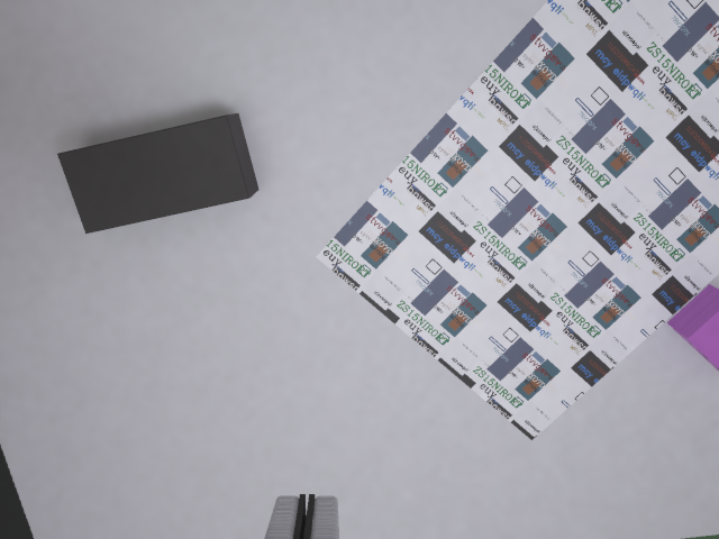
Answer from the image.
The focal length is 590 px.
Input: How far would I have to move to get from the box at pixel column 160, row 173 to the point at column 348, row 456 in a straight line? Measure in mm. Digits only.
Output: 243
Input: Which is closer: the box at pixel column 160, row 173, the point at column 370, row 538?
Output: box at pixel column 160, row 173
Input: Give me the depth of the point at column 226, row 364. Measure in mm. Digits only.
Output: 421
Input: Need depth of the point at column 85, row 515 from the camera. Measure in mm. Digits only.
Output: 459
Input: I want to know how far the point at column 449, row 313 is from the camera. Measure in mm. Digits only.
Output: 409
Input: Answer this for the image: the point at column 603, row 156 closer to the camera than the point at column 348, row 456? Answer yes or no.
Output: yes
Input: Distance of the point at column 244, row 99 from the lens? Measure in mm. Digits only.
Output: 369
